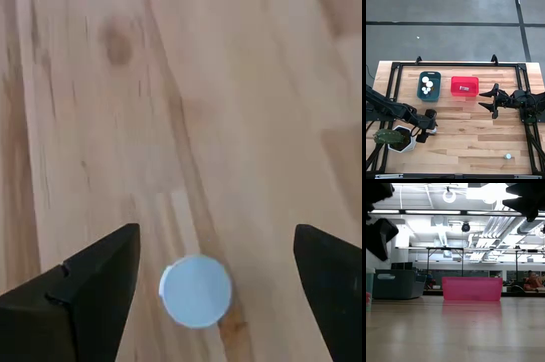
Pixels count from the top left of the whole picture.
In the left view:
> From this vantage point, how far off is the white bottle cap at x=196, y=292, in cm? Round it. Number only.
12
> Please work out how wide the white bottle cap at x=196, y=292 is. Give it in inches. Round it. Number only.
1
